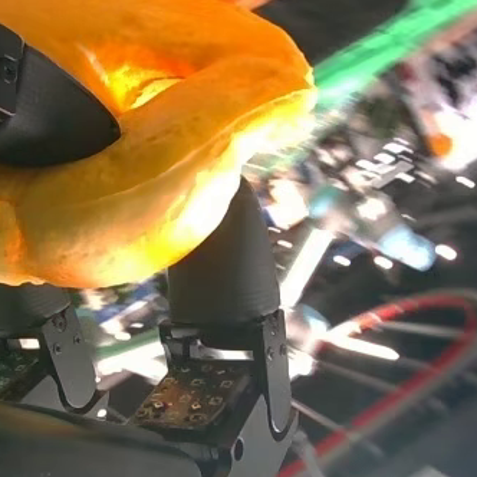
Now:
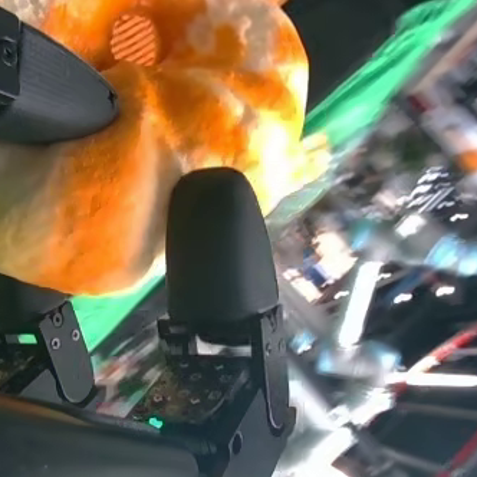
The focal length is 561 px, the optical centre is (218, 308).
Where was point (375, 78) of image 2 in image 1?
[373, 53]
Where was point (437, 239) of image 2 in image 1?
[392, 226]
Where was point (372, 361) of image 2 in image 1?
[304, 325]
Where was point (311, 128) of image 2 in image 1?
hidden
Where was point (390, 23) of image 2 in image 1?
out of view
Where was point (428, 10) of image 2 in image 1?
out of view
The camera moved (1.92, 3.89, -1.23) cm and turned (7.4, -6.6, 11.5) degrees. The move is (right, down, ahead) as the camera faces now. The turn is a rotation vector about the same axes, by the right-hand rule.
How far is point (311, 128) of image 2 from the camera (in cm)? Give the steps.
In image 1: hidden, so can't triangulate
Depth by eye ≈ 99.1 cm
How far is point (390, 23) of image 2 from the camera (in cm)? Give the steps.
In image 1: out of view, so can't triangulate
Depth by eye ≈ 95.4 cm
